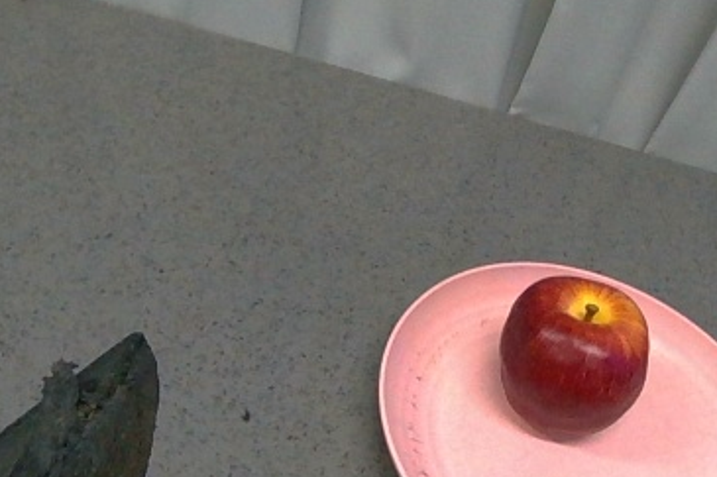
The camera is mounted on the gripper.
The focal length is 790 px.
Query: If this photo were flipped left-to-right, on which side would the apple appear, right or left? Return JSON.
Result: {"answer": "left"}
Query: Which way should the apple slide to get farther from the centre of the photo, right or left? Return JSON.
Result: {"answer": "right"}
